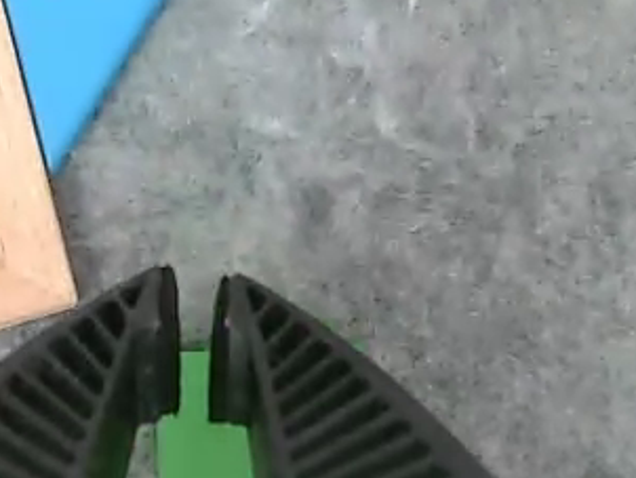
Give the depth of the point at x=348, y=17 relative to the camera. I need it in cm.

Approximately 18.9 cm.

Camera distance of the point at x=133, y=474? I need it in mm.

Approximately 168 mm.

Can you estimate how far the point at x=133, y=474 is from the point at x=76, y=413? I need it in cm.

Approximately 7.0 cm.

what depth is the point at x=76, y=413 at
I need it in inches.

Approximately 4.0 in.

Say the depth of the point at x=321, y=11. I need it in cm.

Approximately 18.8 cm.

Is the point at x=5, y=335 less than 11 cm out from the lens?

No.

